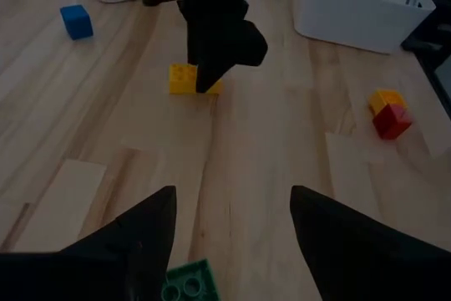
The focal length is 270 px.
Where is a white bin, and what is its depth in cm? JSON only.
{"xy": [366, 24], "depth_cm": 42.2}
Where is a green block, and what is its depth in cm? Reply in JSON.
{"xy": [190, 285], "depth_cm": 19.4}
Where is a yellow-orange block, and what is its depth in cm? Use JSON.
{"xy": [385, 97], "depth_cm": 35.3}
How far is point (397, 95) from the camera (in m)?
0.36
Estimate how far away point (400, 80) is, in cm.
42.1
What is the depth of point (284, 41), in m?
0.44
